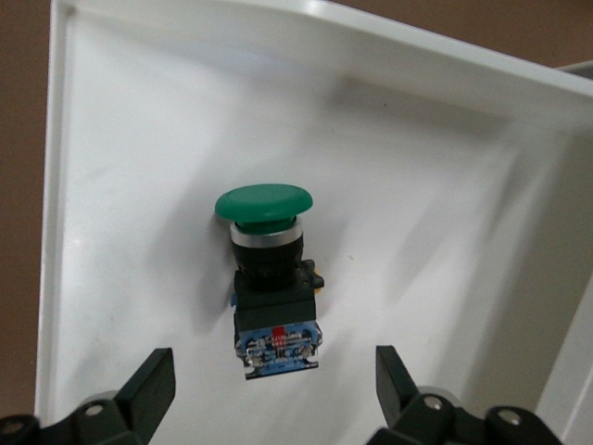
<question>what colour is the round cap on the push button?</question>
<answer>the cap is green.</answer>
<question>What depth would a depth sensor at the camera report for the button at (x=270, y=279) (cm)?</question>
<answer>16.7 centimetres</answer>
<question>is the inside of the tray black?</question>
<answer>no, it's white</answer>
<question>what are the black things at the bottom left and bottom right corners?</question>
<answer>the gripper's fingers</answer>
